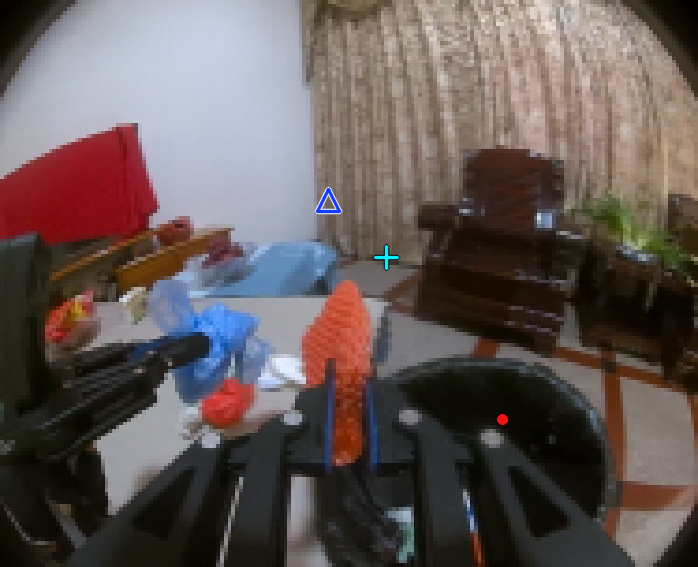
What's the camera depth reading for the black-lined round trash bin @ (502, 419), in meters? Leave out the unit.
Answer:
0.32
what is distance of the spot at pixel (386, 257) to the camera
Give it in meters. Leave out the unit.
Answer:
2.45
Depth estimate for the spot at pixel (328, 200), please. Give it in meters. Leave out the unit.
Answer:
2.60
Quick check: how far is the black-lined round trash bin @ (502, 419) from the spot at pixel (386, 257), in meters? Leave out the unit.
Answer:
2.20
